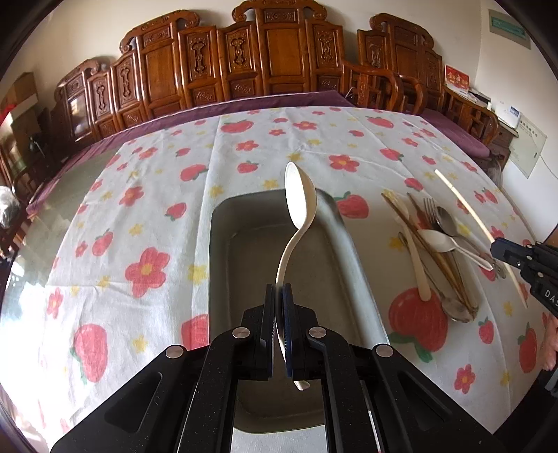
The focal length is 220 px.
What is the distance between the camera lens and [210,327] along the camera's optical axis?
5.38 inches

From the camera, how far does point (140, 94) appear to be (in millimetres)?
866

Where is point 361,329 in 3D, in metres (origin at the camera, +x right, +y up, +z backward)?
(0.076, -0.085, -0.175)

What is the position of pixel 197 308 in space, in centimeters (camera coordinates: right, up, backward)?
(-8.3, -7.3, -20.1)

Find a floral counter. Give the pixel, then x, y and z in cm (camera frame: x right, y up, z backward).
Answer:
[146,195], at (-23.1, 7.3, -32.1)

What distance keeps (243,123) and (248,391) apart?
0.53 metres

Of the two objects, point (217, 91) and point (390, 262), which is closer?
point (390, 262)

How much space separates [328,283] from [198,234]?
0.17m

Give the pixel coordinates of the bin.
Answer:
(349, 244)

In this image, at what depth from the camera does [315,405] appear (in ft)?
0.46

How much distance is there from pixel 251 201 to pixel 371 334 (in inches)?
6.83

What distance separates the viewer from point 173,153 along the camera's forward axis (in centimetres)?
40.8

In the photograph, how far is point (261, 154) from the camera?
37.2 cm

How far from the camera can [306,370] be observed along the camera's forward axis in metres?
0.07

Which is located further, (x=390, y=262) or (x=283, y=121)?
(x=283, y=121)

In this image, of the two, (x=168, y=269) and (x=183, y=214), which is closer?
(x=168, y=269)

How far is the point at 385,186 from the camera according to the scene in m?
0.31

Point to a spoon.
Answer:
(299,199)

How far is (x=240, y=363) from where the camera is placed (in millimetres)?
67

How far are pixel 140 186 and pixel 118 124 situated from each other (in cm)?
115.9
